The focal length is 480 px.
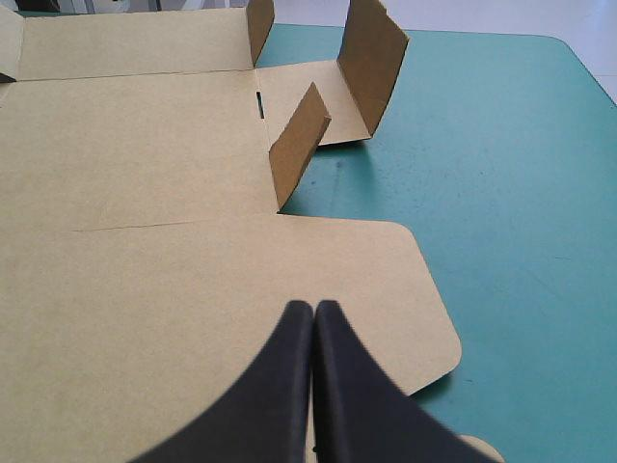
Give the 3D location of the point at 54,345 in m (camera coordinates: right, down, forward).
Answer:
(-0.155, 0.084, 0.296)

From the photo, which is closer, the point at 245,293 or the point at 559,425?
the point at 559,425

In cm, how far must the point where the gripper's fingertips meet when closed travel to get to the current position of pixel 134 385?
19.8

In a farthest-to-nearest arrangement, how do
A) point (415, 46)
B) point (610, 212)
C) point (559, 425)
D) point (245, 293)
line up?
point (415, 46) > point (610, 212) > point (245, 293) > point (559, 425)

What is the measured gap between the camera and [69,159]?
17.36 inches

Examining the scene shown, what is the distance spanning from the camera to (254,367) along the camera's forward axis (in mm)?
86

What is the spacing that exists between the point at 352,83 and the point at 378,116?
0.270 feet

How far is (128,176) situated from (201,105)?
0.14 metres

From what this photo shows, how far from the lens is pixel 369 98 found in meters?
0.47

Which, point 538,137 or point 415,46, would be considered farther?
point 415,46

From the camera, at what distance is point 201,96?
1.774 ft

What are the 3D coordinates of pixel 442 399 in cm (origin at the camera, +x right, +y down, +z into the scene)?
(7.9, 11.1, 28.0)

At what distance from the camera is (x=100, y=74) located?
560 mm

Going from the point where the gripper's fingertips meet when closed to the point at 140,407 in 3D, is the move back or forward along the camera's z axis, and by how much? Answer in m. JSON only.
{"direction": "forward", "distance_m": 0.145}

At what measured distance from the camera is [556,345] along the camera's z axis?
12.27 inches

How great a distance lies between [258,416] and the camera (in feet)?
0.23

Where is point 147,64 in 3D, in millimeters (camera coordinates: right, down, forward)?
(-190, -173, 573)

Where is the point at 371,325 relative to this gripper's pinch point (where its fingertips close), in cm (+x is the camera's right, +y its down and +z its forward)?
(4.1, 4.5, 19.2)

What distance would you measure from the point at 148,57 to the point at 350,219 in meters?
0.35

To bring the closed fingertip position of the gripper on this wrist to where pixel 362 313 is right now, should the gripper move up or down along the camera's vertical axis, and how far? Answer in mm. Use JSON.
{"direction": "down", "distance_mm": 39}

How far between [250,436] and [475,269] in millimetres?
322

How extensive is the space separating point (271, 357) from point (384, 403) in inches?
0.94

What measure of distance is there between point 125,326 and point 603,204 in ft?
1.32

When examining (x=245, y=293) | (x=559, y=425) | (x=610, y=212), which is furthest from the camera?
(x=610, y=212)

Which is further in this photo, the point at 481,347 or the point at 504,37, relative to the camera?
the point at 504,37

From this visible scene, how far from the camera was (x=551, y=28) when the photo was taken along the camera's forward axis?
0.77m

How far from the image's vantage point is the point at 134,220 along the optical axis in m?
0.38
